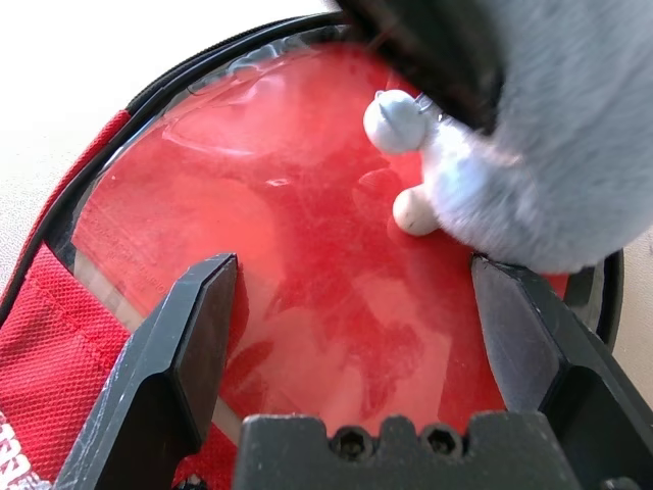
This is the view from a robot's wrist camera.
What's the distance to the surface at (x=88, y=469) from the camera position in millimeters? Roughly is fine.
Around 57 mm.
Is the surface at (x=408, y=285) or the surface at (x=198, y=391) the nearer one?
Looks like the surface at (x=198, y=391).
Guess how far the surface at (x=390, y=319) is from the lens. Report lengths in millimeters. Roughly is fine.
About 122 mm.
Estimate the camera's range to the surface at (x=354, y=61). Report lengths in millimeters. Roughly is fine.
Somewhere near 164 mm.
